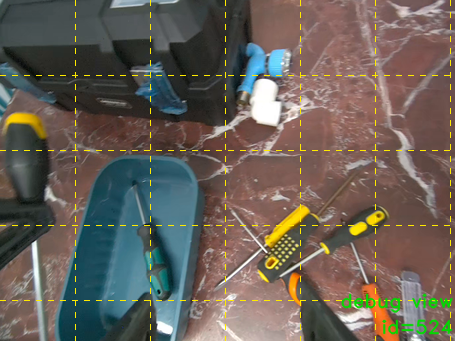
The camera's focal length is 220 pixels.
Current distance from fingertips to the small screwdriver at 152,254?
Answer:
0.241 m.
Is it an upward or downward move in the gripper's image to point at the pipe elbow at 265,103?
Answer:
Up.
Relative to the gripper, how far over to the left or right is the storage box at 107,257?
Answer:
Left 0.185 m.
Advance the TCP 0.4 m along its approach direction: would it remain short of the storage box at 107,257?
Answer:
No.
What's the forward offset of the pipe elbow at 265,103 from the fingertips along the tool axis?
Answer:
0.273 m.
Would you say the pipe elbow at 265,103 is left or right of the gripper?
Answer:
Right.
